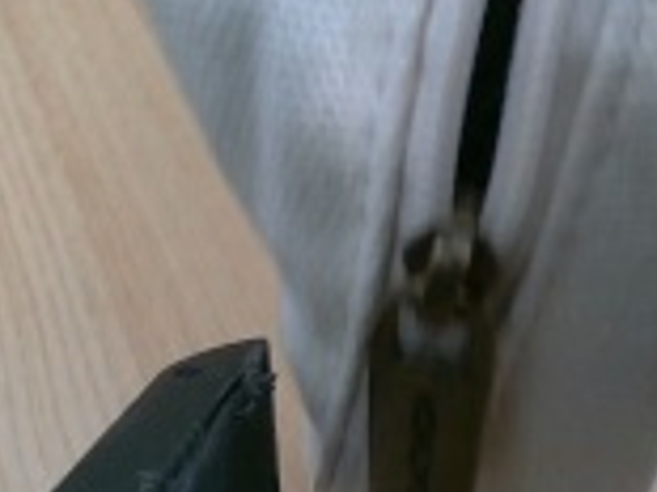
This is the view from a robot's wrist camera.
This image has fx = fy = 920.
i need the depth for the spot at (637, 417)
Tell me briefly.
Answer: Its depth is about 8.9 cm.
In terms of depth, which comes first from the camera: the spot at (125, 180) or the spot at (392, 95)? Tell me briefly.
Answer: The spot at (392, 95) is nearer the lens.
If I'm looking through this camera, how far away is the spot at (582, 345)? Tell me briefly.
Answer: 8.2 cm or so.
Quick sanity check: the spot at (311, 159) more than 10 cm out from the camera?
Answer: no
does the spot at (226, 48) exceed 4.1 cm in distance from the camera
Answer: yes
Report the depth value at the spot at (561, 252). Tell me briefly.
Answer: Maybe 7.7 cm.
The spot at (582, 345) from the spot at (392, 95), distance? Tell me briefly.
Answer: 2.8 cm
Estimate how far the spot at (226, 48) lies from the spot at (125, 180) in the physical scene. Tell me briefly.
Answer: approx 9.8 cm
